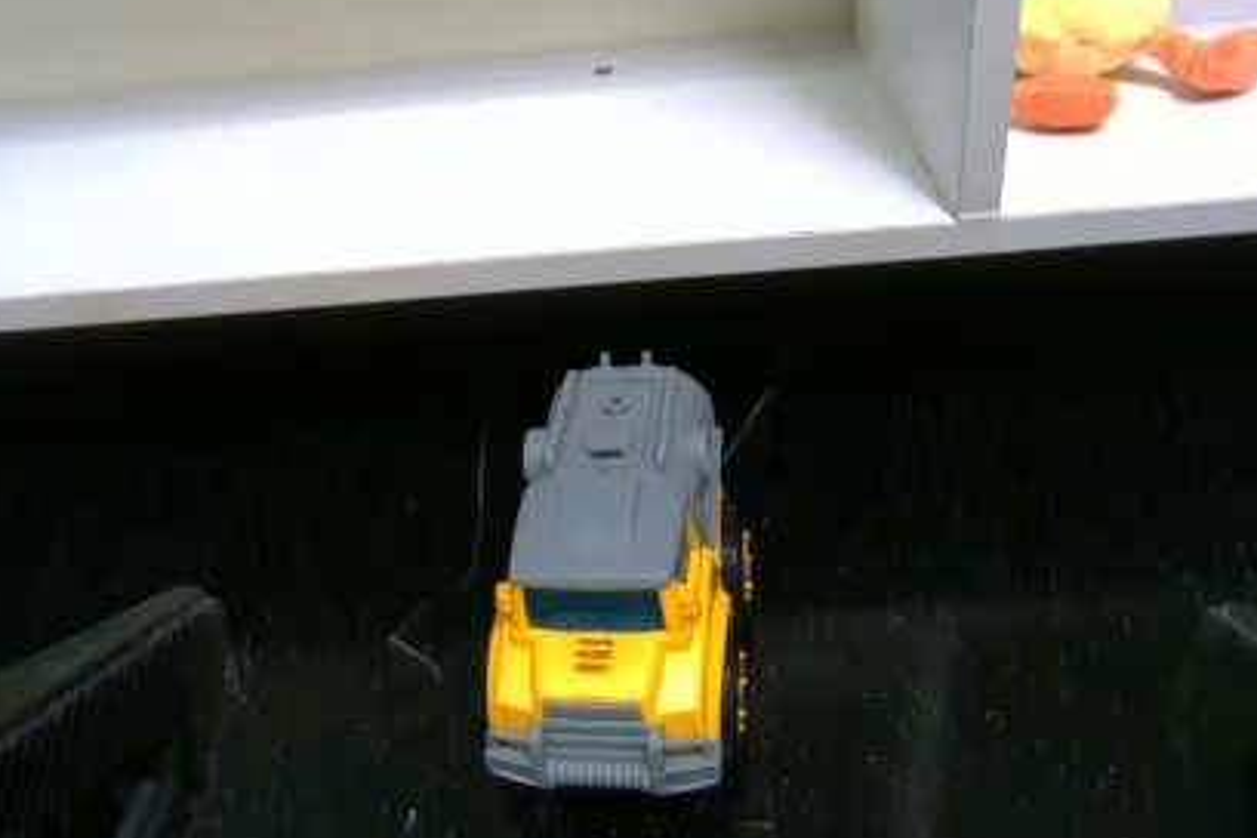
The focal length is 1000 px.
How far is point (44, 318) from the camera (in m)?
0.311
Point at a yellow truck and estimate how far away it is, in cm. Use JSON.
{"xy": [620, 599], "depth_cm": 22.5}
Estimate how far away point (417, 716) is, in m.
0.278
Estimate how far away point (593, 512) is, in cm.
23.5
